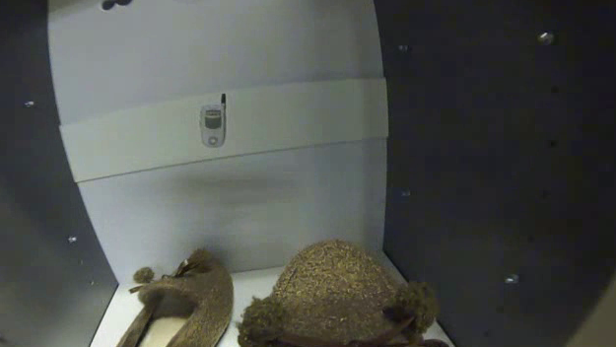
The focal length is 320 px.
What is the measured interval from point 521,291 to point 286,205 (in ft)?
0.794

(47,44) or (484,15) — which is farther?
(47,44)

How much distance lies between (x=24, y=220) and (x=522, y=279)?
1.188 ft

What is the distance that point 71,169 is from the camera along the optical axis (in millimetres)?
270

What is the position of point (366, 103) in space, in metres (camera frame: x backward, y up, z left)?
(-0.307, 0.080, -0.057)

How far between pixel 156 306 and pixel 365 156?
0.264m

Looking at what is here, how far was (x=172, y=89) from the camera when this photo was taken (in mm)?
268

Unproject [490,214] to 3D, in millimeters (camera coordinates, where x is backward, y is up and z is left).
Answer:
(-185, -27, -119)

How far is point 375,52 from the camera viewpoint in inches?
11.44

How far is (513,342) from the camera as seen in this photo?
0.494ft

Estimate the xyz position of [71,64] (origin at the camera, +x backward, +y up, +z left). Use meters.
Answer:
(-0.235, 0.131, 0.222)

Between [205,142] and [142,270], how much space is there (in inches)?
7.66

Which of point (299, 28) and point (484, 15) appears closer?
point (484, 15)

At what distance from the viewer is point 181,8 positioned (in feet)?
0.797

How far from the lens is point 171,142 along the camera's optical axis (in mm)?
285

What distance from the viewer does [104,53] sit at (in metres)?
0.241

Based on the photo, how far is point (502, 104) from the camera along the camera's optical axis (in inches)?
6.27

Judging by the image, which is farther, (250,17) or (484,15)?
(250,17)

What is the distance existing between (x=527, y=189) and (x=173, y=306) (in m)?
0.289

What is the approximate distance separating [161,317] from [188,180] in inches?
6.09

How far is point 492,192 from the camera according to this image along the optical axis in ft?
0.596
